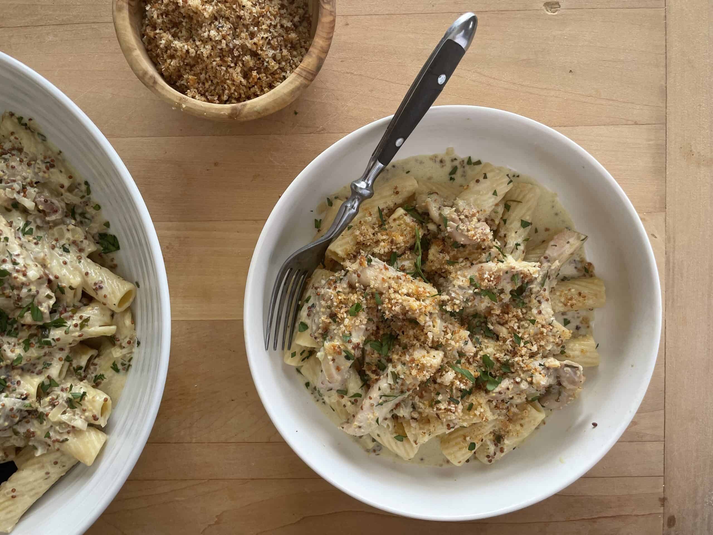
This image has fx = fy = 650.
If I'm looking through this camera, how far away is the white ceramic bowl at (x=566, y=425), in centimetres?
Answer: about 36.8 centimetres
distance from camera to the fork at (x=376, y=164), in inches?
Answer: about 13.1 inches
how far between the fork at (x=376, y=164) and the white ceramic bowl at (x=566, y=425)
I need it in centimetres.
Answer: about 18.3 centimetres
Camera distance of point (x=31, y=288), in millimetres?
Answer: about 319 millimetres
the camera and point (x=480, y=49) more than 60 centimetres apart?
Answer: no
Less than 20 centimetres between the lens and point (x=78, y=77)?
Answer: no
